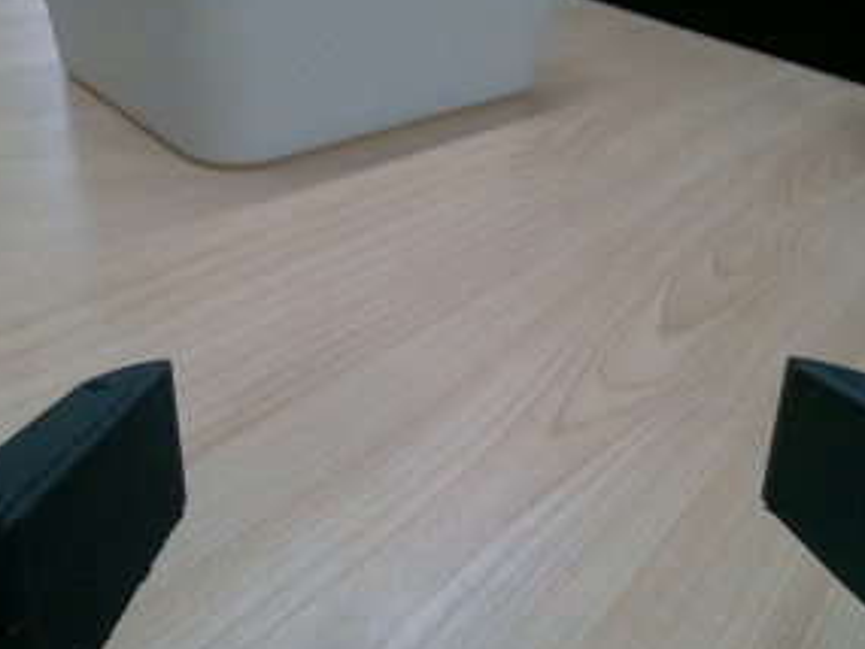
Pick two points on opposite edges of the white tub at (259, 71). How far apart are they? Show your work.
Real size ≈ 25.2 cm
Edge pixels: (71, 74), (532, 74)
Size in pixels = 532 − 71 = 461 px
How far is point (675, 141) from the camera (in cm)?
37.9
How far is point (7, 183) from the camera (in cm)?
25.4
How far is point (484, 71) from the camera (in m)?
0.359
